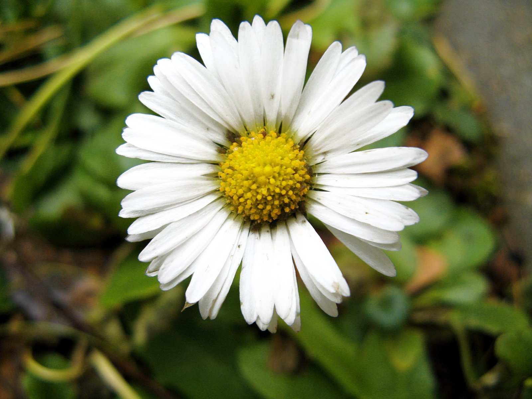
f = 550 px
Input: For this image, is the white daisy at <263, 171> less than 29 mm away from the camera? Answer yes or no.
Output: No
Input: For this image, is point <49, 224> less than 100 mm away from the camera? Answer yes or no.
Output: Yes
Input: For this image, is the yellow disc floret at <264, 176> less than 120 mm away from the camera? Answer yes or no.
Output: Yes
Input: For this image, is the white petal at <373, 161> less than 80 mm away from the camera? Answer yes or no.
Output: Yes
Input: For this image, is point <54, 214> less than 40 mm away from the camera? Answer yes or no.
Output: No
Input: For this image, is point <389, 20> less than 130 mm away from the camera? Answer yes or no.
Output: Yes
